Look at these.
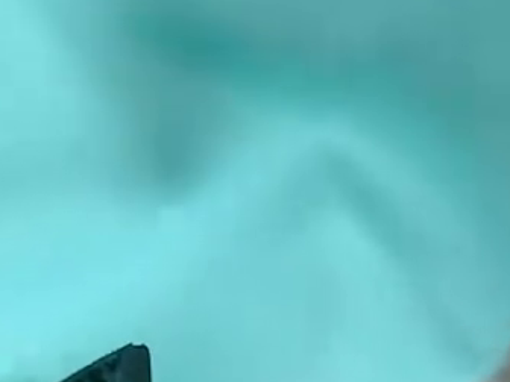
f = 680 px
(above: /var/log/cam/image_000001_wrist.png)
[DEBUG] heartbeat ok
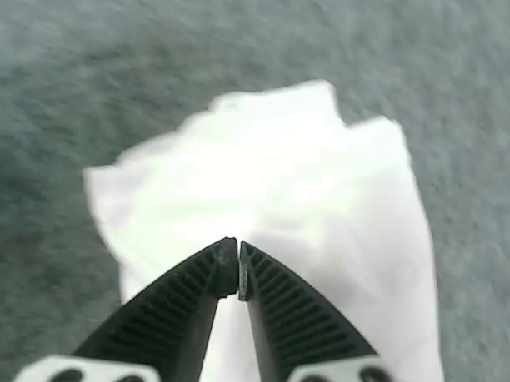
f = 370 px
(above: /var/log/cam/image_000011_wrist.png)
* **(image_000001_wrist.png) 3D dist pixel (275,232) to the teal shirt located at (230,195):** 1.5 centimetres
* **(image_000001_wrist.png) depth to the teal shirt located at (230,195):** 17.3 centimetres
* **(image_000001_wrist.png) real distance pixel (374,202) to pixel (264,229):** 2.8 centimetres
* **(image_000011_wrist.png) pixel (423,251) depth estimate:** 19.8 centimetres
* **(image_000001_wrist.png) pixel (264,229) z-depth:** 17.5 centimetres
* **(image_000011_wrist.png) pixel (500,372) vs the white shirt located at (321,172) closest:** the white shirt located at (321,172)
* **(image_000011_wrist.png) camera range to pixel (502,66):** 20.2 centimetres
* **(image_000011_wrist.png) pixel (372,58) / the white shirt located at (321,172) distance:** 6.2 centimetres
